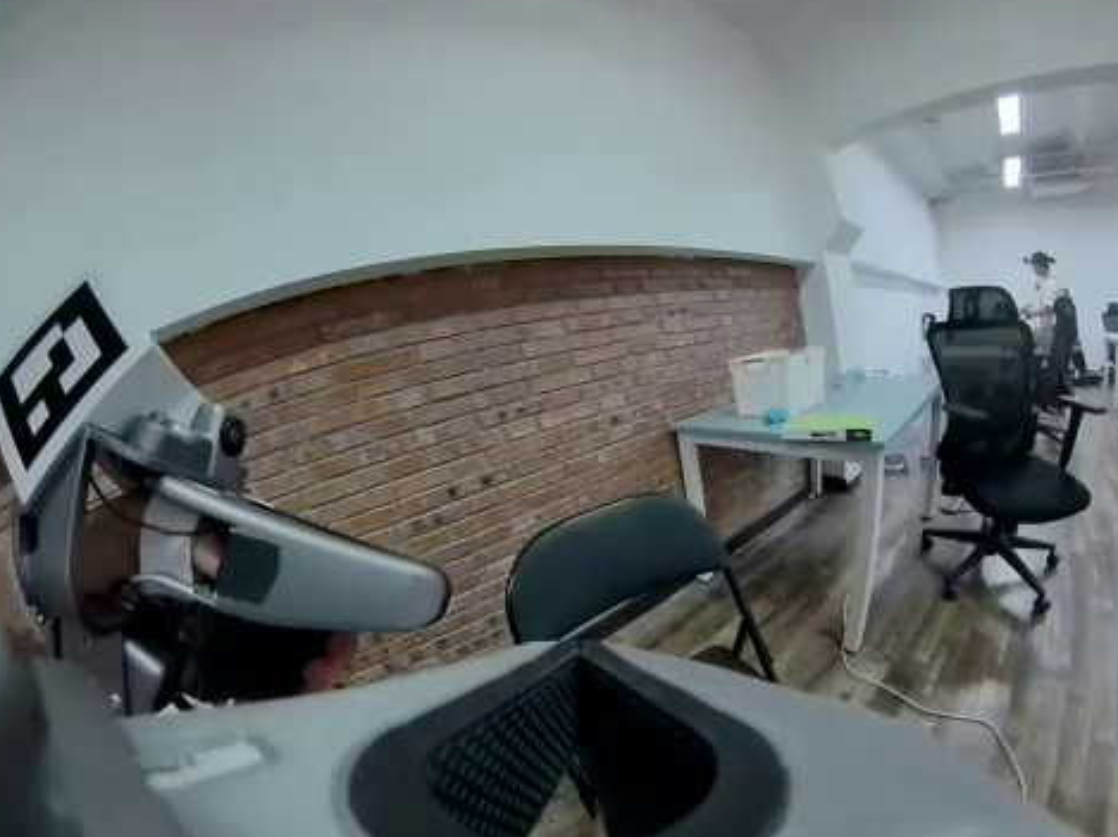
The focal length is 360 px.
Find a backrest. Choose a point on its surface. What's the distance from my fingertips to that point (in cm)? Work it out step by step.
Where the fingertips would meet: at (563, 629), depth ≈ 10.7 cm
Backrest: at (587, 563), depth ≈ 62.2 cm
Ahead = object depth - fingertip depth = 62.2 - 10.7 = 51.5 cm
Right of the fingertips ≈ 1.0 cm
Down from the fingertips ≈ 13.0 cm
Distance = √(ahead² + right² + down²) = √(51.5² + 1.0² + 13.0²) = 53.1 cm
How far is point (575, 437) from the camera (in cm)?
122.4
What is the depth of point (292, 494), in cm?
80.4
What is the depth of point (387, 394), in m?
0.913
